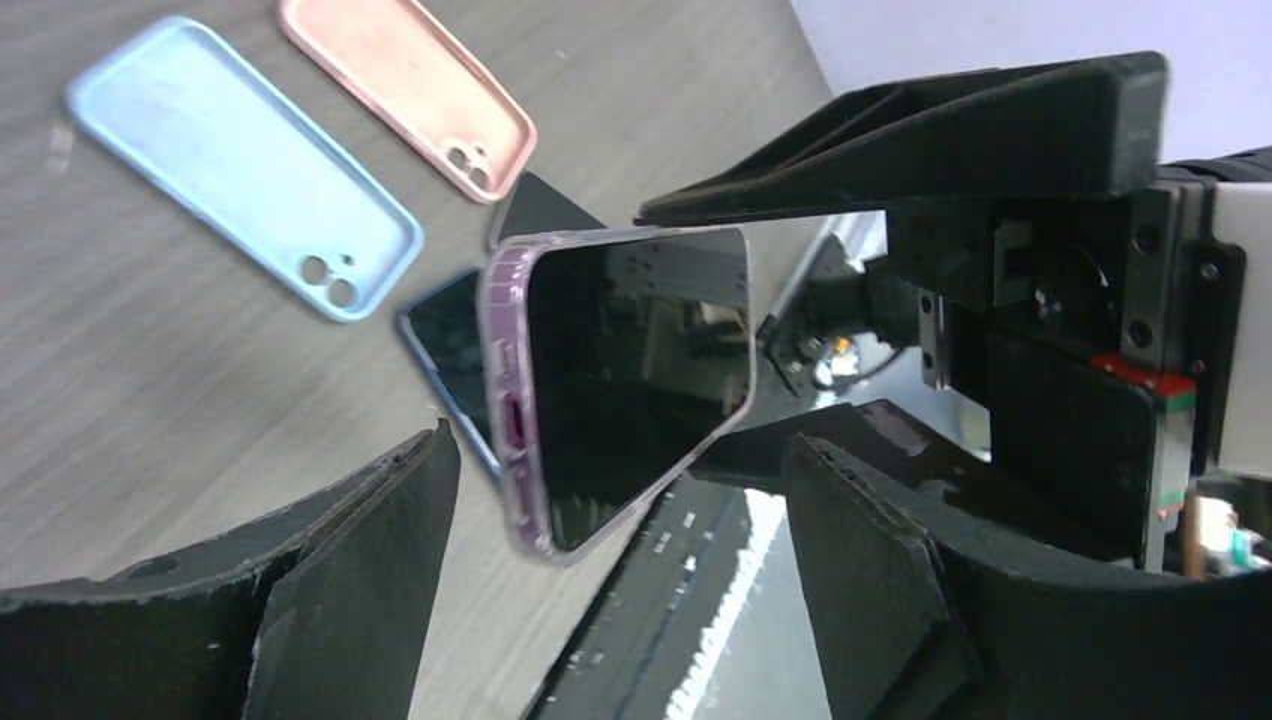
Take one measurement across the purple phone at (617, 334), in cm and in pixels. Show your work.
True span ~ 7.2 cm
Opposite edges: (610, 230), (630, 513)
Apparent span = sqrt((630 - 610)**2 + (513 - 230)**2) = 284 px
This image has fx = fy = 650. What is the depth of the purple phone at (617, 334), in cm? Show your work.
Depth = focal length * true span / apparent span = 650 * 7.2 / 284 = 16.5 cm
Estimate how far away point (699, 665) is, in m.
0.508
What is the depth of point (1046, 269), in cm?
16.2
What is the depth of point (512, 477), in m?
0.134
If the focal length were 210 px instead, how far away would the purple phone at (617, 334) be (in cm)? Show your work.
Depth = focal length * true span / apparent span = 210 * 7.2 / 284 = 5.3 cm
